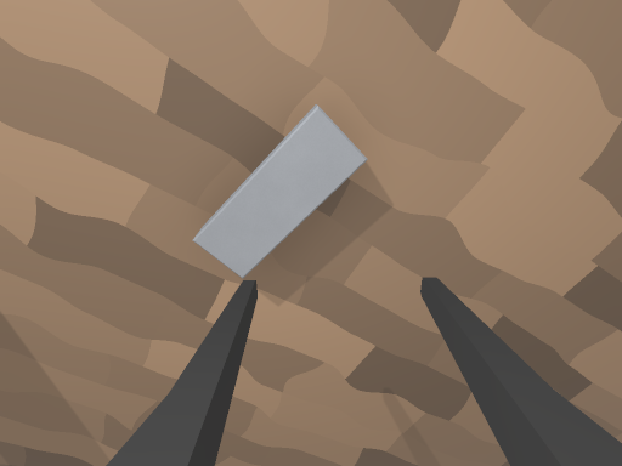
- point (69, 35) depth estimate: 17.3 centimetres
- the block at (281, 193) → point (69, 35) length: 14.4 centimetres
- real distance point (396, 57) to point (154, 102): 14.6 centimetres
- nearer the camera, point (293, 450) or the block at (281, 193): The block at (281, 193)
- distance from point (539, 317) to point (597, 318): 5.1 centimetres
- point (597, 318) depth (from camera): 26.8 centimetres
